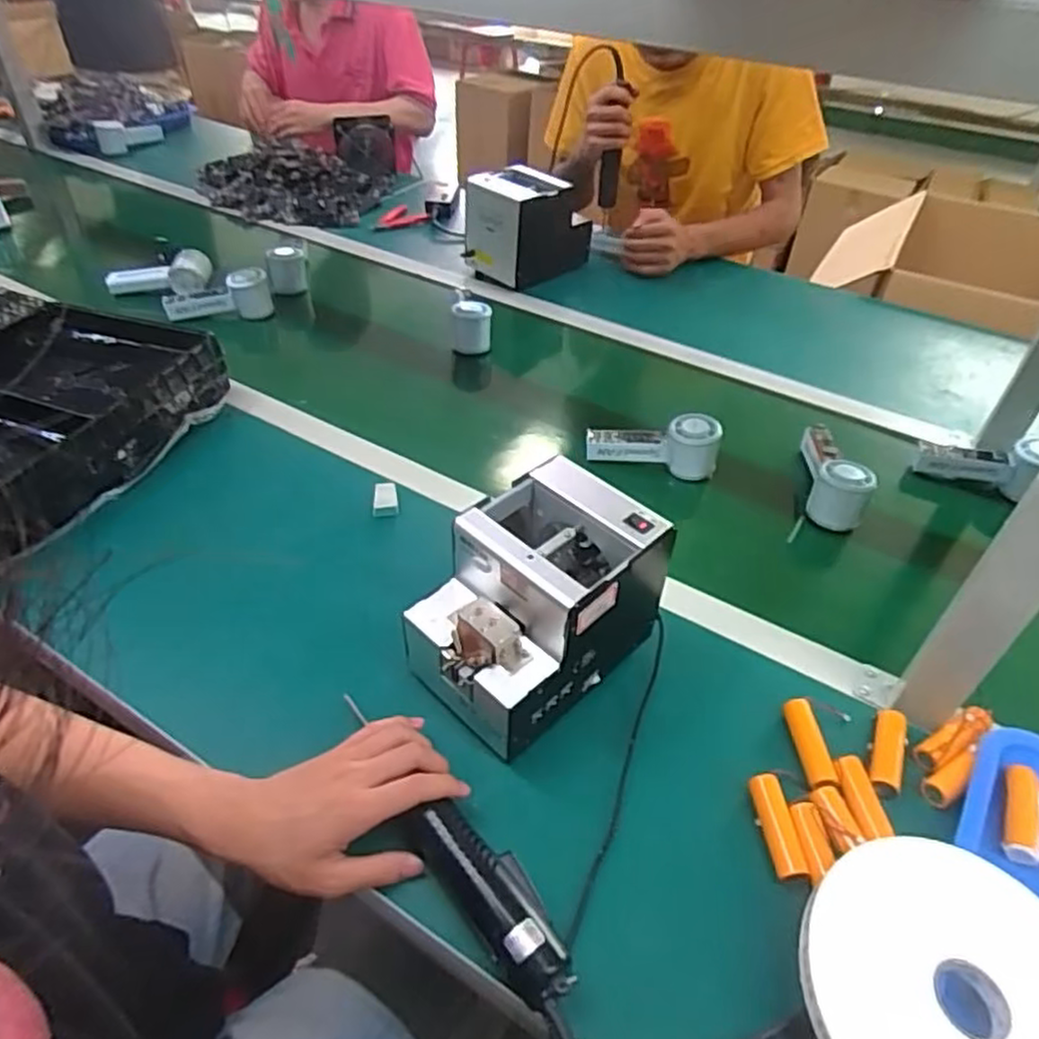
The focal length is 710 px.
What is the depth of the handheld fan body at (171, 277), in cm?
110.4
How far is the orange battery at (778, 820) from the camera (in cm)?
51.5
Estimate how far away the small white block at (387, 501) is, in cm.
77.5
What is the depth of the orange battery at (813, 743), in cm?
56.7
